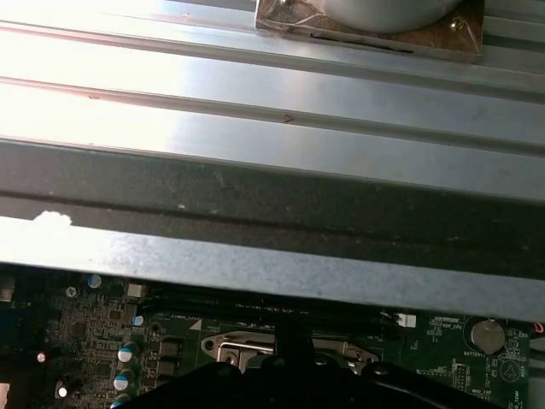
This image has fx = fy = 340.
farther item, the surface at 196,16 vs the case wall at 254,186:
The surface at 196,16
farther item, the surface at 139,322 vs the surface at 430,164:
The surface at 430,164
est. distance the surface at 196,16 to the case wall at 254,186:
9.3 inches
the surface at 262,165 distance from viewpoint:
9.1 inches
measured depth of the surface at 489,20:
9.8 inches
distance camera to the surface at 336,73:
9.4 inches
